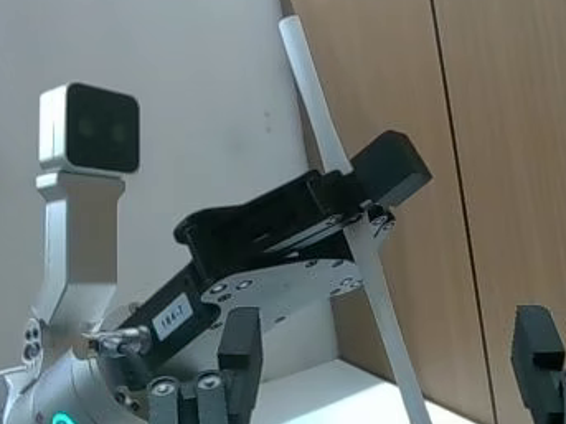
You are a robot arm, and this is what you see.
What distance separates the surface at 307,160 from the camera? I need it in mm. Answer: 959mm.
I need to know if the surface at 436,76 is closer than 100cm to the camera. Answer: Yes.
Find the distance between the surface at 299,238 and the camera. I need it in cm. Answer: 21.1cm.
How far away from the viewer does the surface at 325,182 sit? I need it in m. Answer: 0.210m.
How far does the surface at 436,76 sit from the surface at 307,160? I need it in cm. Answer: 33.6cm.
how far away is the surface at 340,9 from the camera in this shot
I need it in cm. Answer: 79.9cm.
